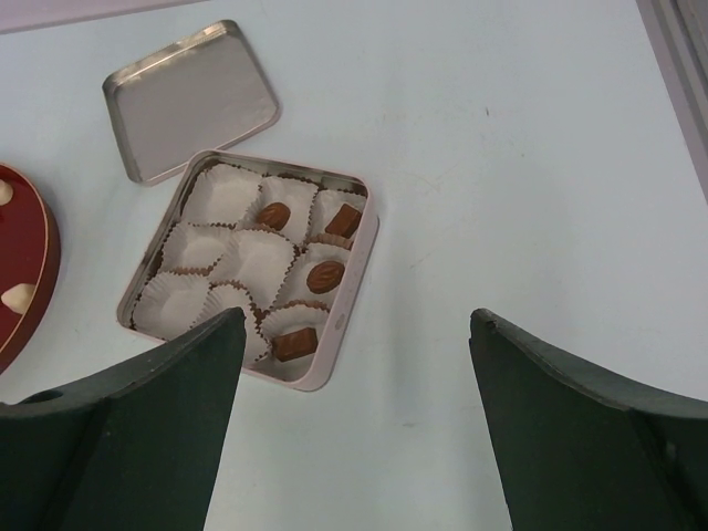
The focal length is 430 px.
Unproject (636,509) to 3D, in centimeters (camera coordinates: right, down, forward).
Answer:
(4.2, 3.6, 6.4)

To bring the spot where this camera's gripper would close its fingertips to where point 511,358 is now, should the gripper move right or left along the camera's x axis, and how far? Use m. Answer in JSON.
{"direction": "right", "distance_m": 0.039}

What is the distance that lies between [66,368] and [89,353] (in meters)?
0.025

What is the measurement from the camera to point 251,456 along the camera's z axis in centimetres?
35.3

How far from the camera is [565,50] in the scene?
0.447m

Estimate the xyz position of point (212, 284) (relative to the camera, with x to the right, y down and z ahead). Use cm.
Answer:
(-12.8, 1.4, 38.0)

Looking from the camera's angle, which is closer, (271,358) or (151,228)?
(271,358)

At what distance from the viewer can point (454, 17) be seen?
1.601 ft

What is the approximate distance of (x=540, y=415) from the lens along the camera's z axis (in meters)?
0.092

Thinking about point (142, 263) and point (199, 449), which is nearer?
point (199, 449)

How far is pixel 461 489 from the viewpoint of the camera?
12.62 inches

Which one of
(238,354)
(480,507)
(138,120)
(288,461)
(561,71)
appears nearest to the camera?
(238,354)

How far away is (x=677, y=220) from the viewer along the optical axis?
366mm

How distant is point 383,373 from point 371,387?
1.5 cm

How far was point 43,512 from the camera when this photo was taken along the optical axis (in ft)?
0.198

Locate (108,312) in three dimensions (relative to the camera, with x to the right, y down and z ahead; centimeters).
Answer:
(-24.6, 4.3, 42.2)

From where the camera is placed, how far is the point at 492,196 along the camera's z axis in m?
0.401

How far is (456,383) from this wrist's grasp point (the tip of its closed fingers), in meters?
0.227

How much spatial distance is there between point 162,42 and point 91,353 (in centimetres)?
40.1

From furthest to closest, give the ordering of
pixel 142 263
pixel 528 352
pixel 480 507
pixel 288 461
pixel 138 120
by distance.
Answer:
1. pixel 138 120
2. pixel 142 263
3. pixel 288 461
4. pixel 480 507
5. pixel 528 352

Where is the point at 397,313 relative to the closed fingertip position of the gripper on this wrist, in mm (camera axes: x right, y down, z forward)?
(35, 22, 227)

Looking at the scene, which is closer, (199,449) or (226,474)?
(199,449)

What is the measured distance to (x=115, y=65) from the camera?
55.4cm

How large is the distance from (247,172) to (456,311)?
0.790ft

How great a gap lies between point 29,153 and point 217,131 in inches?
9.71

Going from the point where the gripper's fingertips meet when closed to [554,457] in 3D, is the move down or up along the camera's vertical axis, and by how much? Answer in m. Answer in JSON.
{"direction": "down", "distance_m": 0.021}

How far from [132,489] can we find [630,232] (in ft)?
1.331
